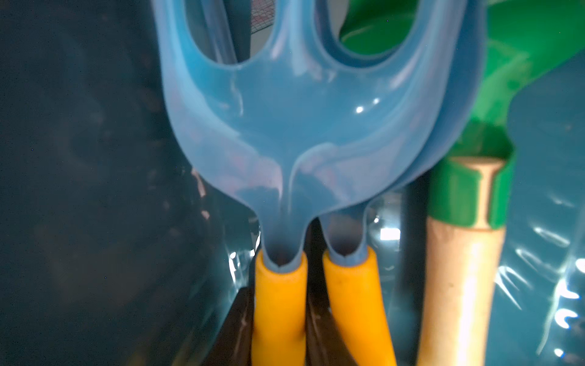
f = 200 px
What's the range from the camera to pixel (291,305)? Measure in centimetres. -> It's roughly 7.0 centimetres from the lens.
